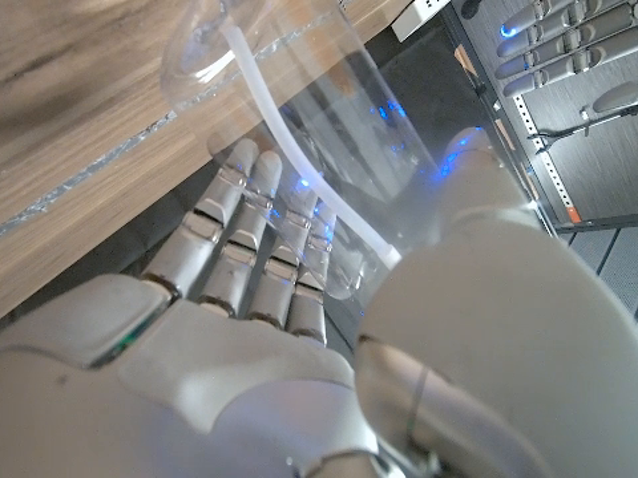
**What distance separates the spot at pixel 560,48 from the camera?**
About 31.6 cm from the camera.

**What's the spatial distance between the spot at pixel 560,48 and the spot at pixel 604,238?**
I get 237.2 cm.

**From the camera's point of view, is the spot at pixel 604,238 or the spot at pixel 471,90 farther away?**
That would be the spot at pixel 604,238.

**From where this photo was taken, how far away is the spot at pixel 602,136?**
The camera is 190.1 cm from the spot at pixel 602,136.

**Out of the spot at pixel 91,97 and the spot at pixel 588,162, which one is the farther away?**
Probably the spot at pixel 588,162.

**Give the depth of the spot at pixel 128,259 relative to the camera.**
Roughly 42.4 cm from the viewpoint.

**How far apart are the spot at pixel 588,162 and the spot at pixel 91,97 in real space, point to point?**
Best guess: 256.7 cm.

